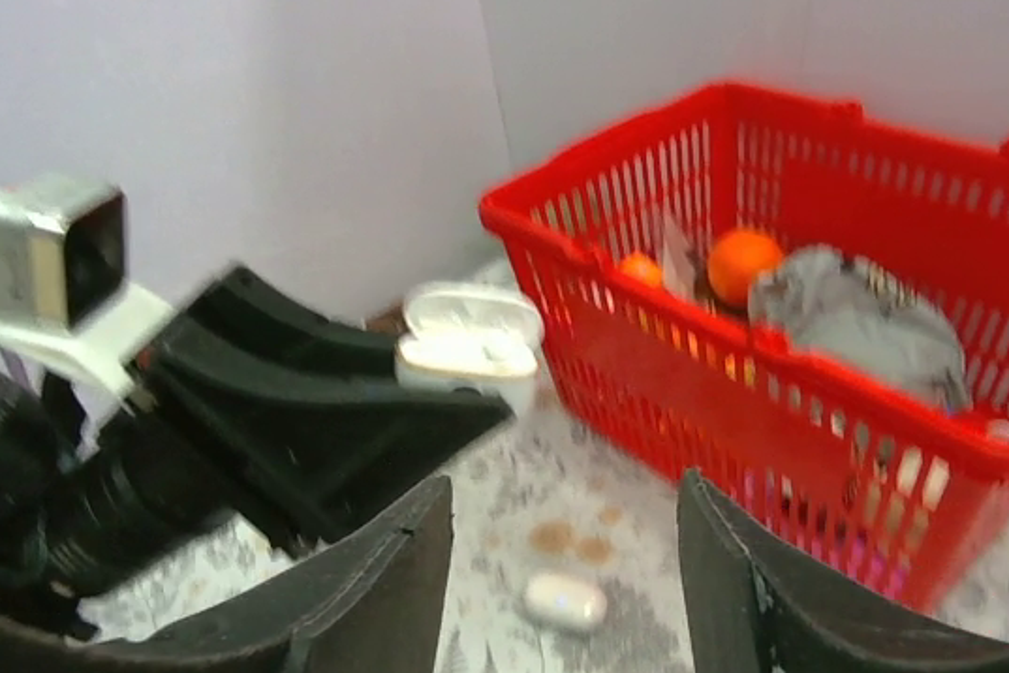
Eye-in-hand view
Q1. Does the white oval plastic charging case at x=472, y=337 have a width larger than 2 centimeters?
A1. Yes.

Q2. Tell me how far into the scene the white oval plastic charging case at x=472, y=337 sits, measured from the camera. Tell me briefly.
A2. Its depth is about 28.5 centimeters.

